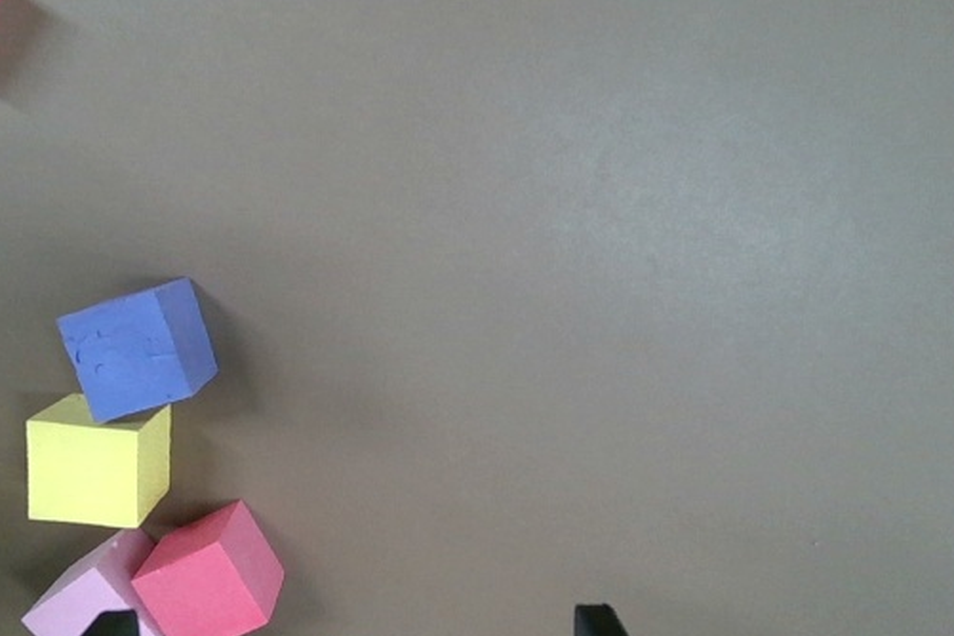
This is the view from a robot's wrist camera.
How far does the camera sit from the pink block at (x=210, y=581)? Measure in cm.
approx. 43 centimetres
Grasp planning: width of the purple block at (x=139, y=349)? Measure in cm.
approx. 8 centimetres
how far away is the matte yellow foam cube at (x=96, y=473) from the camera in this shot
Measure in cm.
approx. 41 centimetres
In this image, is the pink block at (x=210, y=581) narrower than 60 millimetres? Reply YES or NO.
NO
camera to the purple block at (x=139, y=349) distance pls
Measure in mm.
approx. 400 millimetres
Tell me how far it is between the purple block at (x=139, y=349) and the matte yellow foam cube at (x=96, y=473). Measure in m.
approx. 0.08 metres
